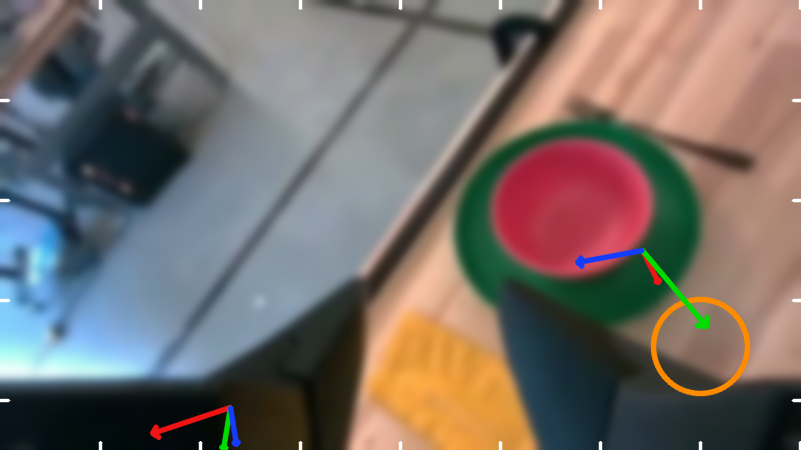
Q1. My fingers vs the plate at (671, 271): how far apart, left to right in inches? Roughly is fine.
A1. right by 10 in

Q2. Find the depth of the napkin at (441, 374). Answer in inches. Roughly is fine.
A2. 18 in

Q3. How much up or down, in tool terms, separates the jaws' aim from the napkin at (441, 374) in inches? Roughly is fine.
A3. down by 10 in

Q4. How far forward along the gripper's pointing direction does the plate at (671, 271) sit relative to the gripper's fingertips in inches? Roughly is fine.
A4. 10 in

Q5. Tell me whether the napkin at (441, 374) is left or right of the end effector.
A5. right

